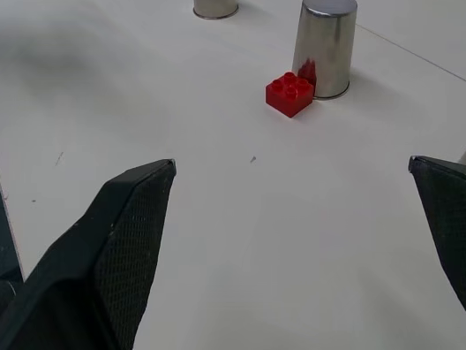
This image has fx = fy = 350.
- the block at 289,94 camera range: 28 centimeters
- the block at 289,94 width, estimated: 4 centimeters
